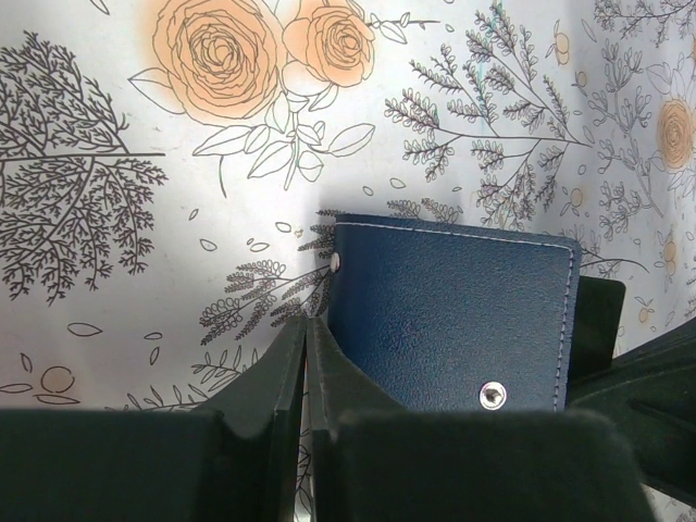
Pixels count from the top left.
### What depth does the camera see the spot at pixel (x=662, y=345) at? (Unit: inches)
It's about 6.8 inches away.

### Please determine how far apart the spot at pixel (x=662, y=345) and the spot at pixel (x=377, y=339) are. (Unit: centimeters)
Approximately 10.7 centimeters.

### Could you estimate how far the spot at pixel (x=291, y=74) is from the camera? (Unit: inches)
Somewhere near 5.7 inches.

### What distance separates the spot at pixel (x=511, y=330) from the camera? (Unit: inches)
Somewhere near 5.9 inches.

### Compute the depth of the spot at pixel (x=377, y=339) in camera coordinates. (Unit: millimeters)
Estimated at 144 millimeters.

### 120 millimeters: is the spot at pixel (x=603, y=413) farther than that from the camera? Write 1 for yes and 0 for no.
1

